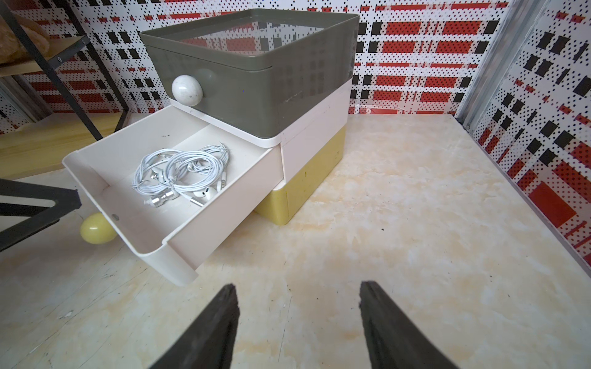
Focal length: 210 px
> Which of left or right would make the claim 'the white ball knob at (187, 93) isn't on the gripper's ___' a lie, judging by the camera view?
Left
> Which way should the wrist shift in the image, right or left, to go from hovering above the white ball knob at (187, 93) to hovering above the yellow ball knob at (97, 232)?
Left
